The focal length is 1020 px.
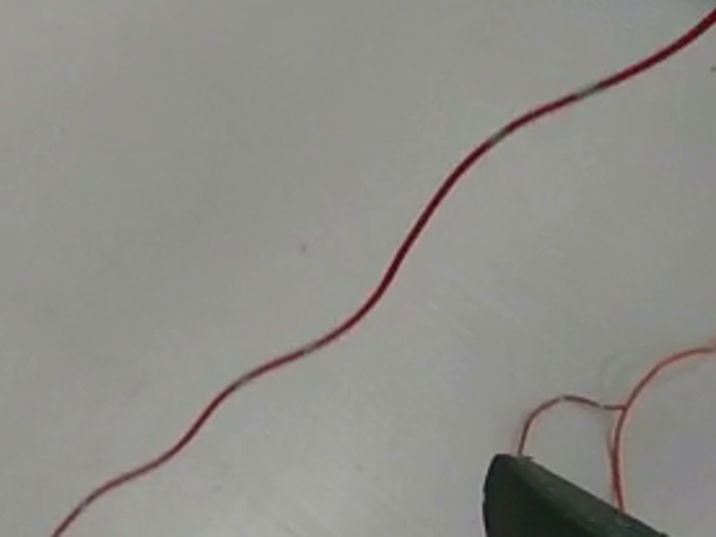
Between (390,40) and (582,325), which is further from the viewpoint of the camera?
(390,40)

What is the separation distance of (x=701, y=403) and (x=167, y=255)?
20.5 centimetres

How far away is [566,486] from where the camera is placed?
13.2 centimetres

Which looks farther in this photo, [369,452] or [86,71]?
[86,71]

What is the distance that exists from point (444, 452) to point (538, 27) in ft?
0.687

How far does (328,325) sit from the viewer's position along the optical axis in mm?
369

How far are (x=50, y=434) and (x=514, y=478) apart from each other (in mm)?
221

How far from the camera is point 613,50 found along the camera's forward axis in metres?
0.475

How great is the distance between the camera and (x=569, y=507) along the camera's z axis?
0.122m

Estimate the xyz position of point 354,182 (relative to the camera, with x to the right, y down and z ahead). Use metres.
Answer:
(-0.004, -0.032, 0.404)

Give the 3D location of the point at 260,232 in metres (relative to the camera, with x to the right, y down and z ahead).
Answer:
(-0.039, -0.013, 0.382)

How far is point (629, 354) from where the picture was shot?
39.7cm

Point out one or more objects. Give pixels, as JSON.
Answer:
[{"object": "red strand", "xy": [408, 247]}]

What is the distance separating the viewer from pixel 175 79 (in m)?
0.407

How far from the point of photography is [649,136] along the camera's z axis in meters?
0.455

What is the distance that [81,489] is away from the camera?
0.317 metres

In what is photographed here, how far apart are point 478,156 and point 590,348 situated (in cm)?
9.0

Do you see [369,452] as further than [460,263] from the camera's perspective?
No
